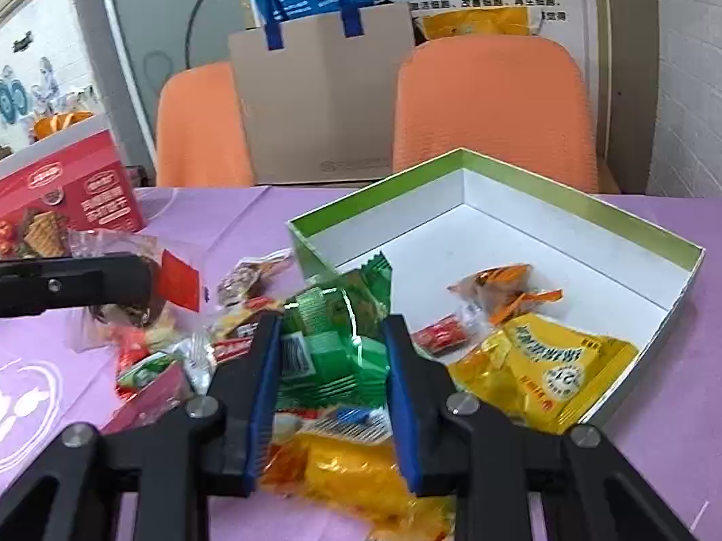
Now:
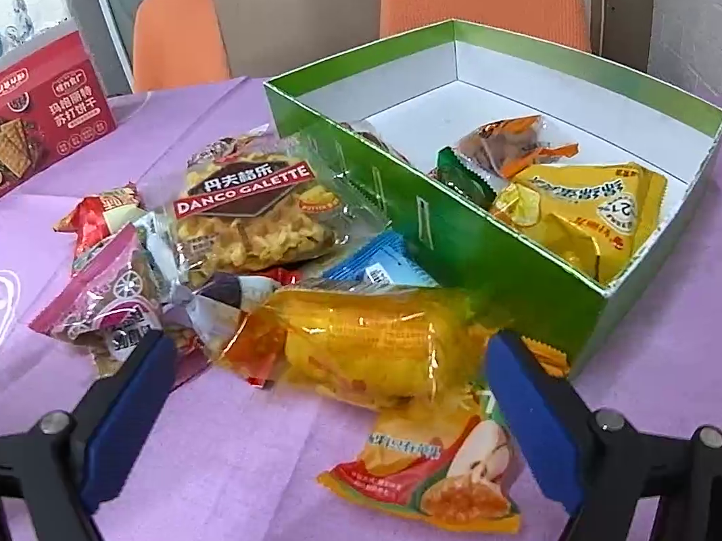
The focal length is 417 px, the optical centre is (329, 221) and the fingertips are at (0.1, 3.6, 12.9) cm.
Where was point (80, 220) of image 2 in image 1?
[122, 338]
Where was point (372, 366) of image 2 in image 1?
[370, 495]
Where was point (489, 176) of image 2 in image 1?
[481, 321]
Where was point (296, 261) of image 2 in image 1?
[315, 402]
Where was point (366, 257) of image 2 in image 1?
[372, 397]
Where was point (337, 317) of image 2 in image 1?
[345, 459]
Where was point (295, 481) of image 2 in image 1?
out of view
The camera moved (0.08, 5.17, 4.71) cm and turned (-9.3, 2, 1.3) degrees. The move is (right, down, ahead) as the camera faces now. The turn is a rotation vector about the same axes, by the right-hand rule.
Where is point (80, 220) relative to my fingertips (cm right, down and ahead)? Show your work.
Match in image 1: (122, 338)
Lens distortion: too large to triangulate
Estimated depth ~ 27.2 cm
Right of the camera ~ -18.6 cm
Down from the camera ~ -0.1 cm
Offset = (right, down, depth) - fingertips = (-18.6, -0.1, 27.2) - (0.1, 3.6, 12.9) = (-18.7, -3.7, 14.3) cm
Between the fingers? no
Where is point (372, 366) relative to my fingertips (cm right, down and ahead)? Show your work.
Match in image 1: (370, 495)
Lens distortion: too large to triangulate
Estimated depth ~ 14.2 cm
Right of the camera ~ 1.5 cm
Down from the camera ~ 5.2 cm
Offset = (right, down, depth) - fingertips = (1.5, 5.2, 14.2) - (0.1, 3.6, 12.9) = (1.4, 1.6, 1.3) cm
Between the fingers? no
